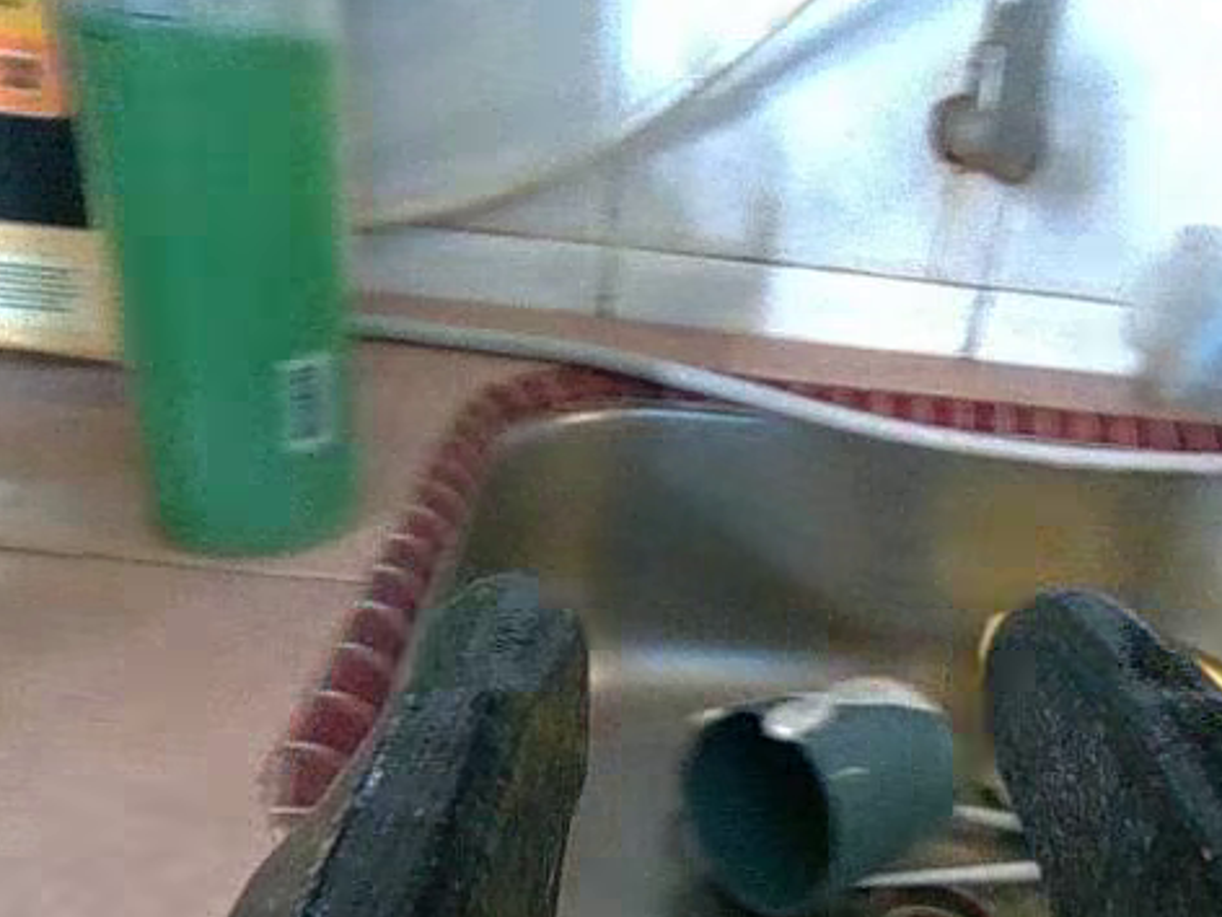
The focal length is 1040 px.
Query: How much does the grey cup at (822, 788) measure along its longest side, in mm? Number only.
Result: 108
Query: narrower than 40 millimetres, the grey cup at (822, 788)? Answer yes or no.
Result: no
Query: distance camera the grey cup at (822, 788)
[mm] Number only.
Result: 390
